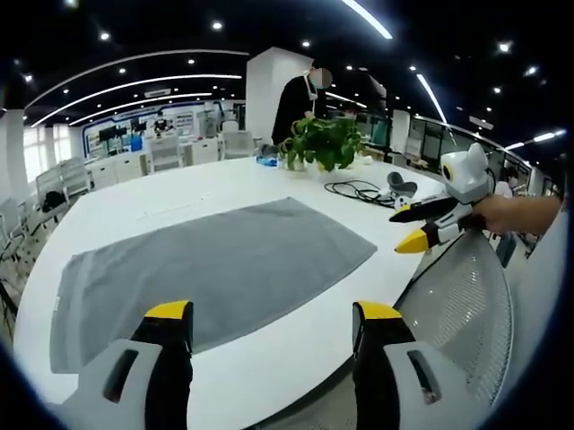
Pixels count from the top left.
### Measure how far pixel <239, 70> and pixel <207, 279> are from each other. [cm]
565.3 centimetres

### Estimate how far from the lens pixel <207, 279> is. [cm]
29.9 centimetres

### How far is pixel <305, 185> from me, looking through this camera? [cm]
76.7 centimetres

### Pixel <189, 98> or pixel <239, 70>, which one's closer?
pixel <239, 70>

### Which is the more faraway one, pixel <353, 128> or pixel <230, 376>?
pixel <353, 128>

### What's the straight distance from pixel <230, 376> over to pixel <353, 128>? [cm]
91.4 centimetres

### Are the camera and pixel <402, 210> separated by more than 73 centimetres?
no

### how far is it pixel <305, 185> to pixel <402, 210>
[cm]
50.1 centimetres

